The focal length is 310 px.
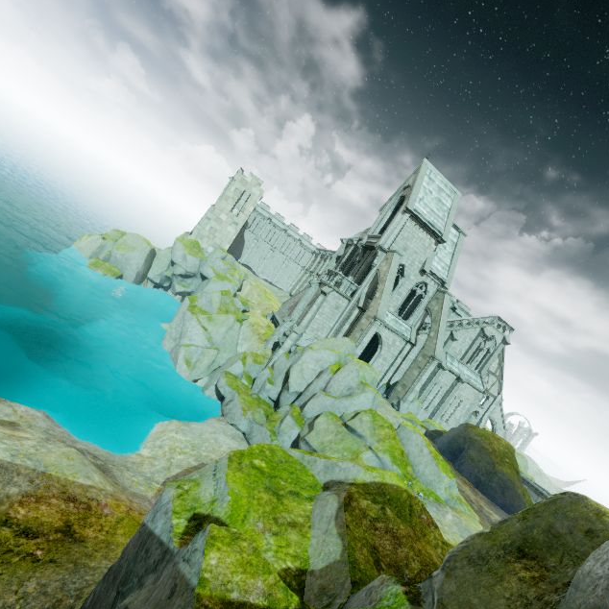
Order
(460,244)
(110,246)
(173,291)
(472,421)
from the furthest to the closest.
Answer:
(173,291), (110,246), (472,421), (460,244)

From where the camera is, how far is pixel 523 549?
2.98 meters

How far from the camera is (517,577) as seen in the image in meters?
2.79

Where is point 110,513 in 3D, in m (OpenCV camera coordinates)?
(-5.30, 5.72, 8.46)

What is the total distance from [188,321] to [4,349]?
11888 mm

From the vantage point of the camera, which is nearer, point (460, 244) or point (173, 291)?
point (460, 244)

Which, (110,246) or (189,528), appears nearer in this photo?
(189,528)

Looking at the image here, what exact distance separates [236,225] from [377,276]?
87.6 feet

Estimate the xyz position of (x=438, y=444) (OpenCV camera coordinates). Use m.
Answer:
(10.29, 10.69, 23.60)

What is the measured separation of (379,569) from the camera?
440 cm

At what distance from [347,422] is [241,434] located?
845 centimetres

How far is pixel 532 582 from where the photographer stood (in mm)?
2725

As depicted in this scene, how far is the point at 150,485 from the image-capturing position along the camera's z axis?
13.4 metres

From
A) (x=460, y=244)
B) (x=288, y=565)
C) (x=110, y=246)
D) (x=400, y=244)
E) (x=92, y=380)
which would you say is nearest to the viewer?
(x=288, y=565)

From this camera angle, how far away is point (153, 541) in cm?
465

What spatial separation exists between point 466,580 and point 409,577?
211 centimetres

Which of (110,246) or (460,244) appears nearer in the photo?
(460,244)

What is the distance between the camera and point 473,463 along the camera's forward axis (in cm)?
2014

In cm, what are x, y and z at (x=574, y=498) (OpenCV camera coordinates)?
(282, 202, 321)

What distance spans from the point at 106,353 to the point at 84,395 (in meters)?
6.92

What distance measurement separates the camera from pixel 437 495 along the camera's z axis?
13.9 m

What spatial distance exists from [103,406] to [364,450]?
54.7ft

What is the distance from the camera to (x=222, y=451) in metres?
18.2
